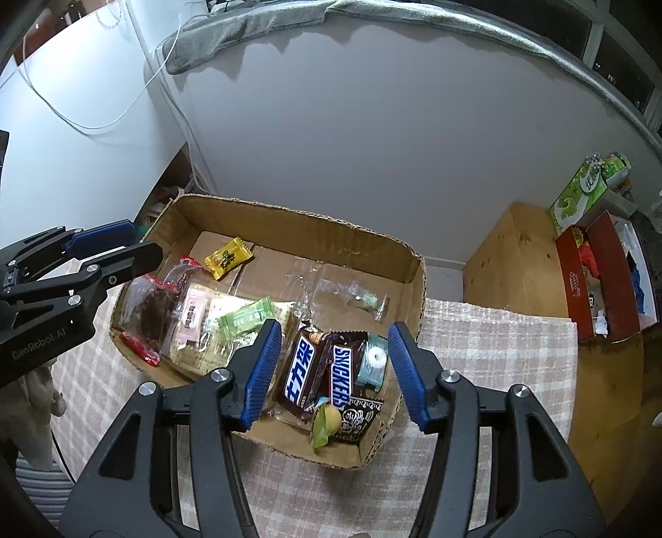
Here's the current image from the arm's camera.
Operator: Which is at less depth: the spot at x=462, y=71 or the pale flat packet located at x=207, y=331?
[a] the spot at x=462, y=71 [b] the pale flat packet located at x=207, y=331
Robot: [b] the pale flat packet located at x=207, y=331
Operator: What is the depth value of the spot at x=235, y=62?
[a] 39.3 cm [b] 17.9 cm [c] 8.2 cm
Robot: [a] 39.3 cm
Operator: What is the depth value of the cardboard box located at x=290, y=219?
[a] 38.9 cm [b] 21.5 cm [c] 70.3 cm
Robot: [b] 21.5 cm
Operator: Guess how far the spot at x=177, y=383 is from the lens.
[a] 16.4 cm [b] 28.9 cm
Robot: [a] 16.4 cm
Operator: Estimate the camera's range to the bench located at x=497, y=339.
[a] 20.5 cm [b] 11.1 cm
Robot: [a] 20.5 cm
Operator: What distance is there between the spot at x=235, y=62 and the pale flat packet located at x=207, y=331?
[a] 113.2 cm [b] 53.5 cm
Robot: [b] 53.5 cm
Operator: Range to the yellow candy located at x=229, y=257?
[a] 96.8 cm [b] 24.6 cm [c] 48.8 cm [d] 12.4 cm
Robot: [b] 24.6 cm
